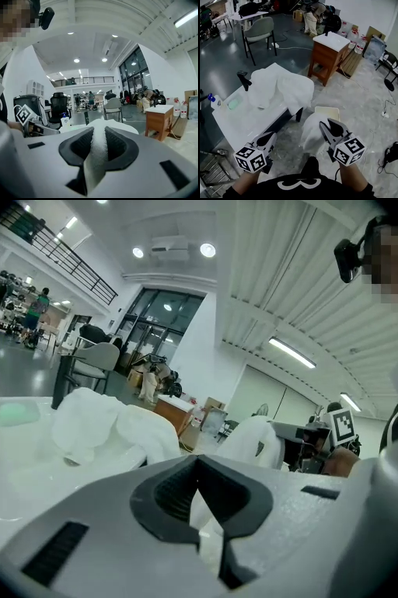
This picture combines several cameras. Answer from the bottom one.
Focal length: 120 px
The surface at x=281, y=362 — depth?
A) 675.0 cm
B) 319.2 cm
B) 319.2 cm

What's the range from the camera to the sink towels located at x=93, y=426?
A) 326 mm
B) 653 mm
A) 326 mm

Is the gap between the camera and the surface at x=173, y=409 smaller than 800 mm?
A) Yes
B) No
B) No

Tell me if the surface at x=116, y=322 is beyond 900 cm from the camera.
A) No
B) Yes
A) No

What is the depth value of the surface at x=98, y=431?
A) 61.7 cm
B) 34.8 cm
B) 34.8 cm

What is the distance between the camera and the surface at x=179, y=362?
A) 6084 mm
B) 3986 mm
B) 3986 mm

